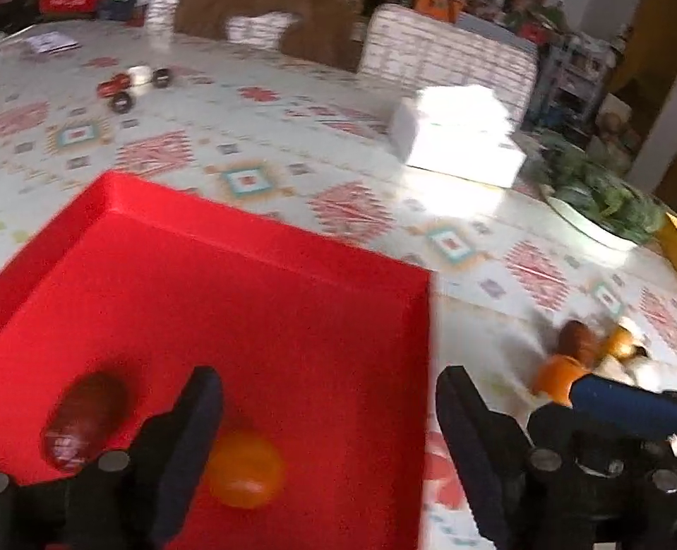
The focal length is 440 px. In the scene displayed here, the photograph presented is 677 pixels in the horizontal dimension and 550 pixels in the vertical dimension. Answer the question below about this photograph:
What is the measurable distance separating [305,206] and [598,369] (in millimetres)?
260

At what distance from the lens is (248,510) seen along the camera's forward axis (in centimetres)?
16.8

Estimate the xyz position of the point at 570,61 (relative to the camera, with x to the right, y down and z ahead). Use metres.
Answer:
(2.113, -1.908, 3.186)

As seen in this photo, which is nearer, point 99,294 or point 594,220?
point 99,294

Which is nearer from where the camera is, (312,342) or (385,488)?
(385,488)

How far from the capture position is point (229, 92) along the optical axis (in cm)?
49.8

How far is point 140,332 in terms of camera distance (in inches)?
8.62

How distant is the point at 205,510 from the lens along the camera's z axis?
0.162 m

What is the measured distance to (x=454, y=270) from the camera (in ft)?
1.127

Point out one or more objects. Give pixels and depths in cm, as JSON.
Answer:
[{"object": "dark brown-red oval fruit", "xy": [86, 418], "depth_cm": 15.2}, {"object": "red tray", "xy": [262, 223], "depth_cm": 26.8}]

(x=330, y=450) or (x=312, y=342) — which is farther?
(x=312, y=342)

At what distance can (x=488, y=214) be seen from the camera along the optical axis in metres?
0.433

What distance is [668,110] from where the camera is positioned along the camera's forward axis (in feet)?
7.596

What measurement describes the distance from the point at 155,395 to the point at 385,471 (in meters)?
0.120

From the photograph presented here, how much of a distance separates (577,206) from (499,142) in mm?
128

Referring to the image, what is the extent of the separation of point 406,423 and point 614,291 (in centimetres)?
32.2

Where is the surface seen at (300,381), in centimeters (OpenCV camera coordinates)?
(-2.0, 5.7, 22.8)

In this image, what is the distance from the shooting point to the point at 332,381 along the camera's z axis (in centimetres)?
23.4
